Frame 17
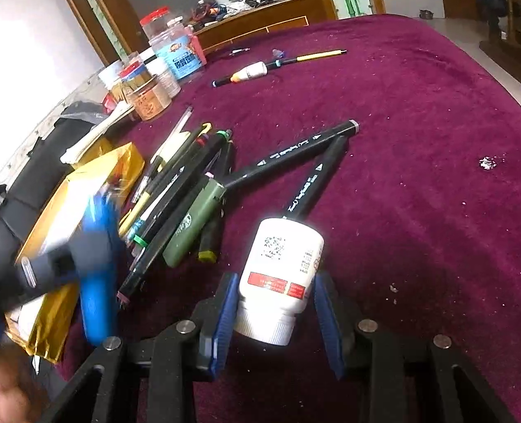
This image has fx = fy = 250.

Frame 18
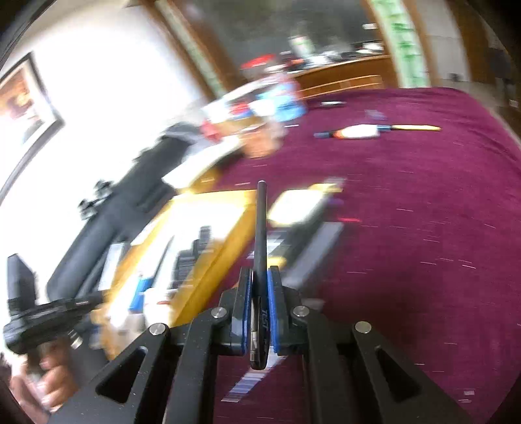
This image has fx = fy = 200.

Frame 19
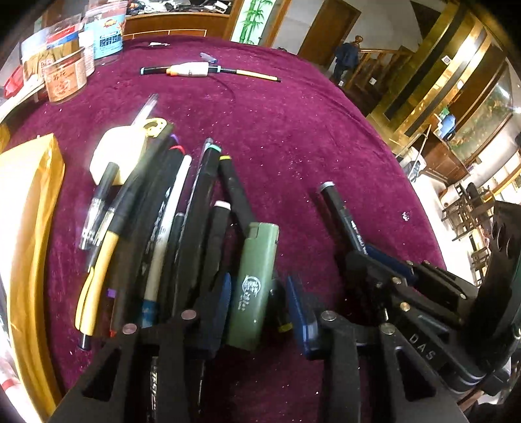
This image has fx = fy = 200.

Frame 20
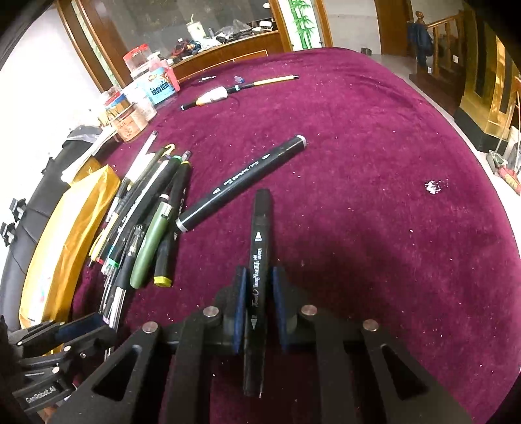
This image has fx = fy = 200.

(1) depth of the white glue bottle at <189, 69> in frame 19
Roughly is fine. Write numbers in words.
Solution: Two hundred fifty-eight millimetres
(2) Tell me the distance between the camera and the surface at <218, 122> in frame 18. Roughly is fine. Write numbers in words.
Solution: Five hundred thirty-eight millimetres
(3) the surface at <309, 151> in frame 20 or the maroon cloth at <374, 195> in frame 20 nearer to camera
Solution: The maroon cloth at <374, 195> in frame 20
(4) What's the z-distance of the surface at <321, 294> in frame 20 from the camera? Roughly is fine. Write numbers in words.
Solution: One hundred twelve millimetres
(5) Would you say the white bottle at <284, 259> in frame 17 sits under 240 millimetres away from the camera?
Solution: Yep
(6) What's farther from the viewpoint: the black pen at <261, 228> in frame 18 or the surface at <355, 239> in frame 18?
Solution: The surface at <355, 239> in frame 18
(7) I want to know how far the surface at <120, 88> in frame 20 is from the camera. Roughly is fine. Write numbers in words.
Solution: One thousand ninety-eight millimetres
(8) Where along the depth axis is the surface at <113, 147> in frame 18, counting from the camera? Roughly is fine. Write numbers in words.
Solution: One thousand one hundred sixty-three millimetres
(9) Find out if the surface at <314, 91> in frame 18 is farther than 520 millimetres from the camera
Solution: Yep
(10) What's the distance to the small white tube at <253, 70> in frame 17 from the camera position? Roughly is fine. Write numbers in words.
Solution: Four hundred twelve millimetres
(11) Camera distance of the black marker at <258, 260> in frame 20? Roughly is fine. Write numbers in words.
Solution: One hundred twenty-three millimetres
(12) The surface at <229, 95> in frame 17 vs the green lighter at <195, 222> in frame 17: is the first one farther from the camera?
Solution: Yep
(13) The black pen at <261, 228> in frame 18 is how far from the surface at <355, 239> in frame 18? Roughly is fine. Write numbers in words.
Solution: One hundred twenty-seven millimetres
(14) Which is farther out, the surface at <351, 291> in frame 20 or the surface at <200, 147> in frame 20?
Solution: The surface at <200, 147> in frame 20
